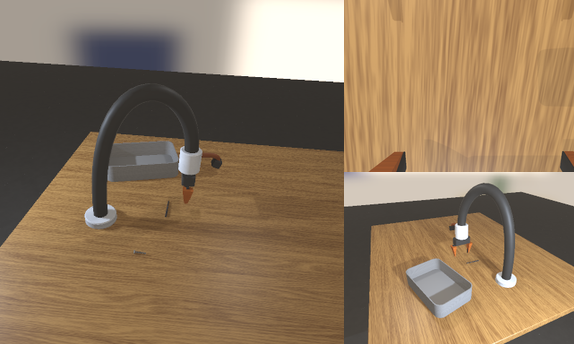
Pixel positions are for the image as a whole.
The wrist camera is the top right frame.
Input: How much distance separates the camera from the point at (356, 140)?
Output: Somewhere near 15.7 cm.
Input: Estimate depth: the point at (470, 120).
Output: 15.1 cm or so.
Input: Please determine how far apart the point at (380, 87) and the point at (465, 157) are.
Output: roughly 6.4 cm
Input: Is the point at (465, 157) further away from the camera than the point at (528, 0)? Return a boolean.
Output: True
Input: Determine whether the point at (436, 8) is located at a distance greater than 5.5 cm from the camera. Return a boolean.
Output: True
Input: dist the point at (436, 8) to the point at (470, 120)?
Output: I get 6.3 cm.
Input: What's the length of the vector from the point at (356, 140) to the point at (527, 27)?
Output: I'd say 11.3 cm.
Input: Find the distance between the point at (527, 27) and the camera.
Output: 13.2 cm from the camera.
